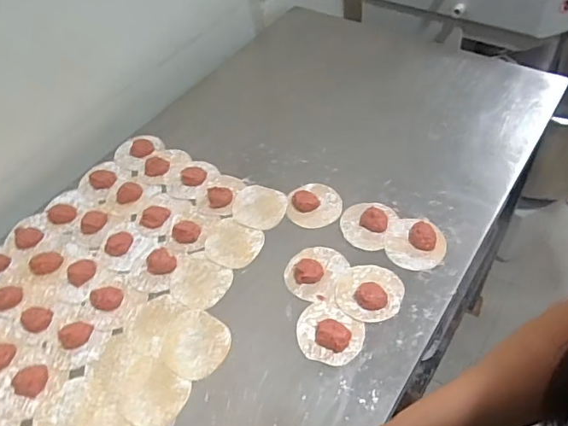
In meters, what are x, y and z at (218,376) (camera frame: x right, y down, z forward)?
(-0.075, 0.190, 0.562)

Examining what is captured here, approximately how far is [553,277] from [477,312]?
278 mm

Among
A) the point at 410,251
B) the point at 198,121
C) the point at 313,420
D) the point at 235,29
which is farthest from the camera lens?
the point at 235,29

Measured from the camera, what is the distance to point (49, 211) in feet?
2.448

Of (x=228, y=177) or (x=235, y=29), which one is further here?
(x=235, y=29)

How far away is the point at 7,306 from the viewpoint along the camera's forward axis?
0.654 m

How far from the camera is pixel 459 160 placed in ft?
2.393

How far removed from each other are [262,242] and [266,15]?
0.611m

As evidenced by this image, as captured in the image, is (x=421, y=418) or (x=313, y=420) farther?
(x=313, y=420)

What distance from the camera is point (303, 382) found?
1.784 feet

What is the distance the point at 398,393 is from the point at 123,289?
1.227 feet

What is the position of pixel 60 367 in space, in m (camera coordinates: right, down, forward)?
(-0.266, 0.184, 0.590)

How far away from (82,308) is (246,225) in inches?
9.40

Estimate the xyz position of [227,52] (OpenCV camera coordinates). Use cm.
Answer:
(-14.1, -40.5, 120.7)

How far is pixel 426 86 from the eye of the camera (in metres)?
0.859

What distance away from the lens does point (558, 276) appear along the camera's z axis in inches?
57.49

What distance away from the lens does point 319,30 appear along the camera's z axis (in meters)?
0.975

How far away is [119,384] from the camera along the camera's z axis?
0.569m

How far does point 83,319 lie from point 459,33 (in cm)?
95.2

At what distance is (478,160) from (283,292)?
1.215ft

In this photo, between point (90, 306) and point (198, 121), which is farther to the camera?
point (198, 121)

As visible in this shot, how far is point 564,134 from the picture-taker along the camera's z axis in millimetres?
1034

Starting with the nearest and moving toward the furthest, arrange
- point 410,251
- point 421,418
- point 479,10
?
point 421,418
point 410,251
point 479,10
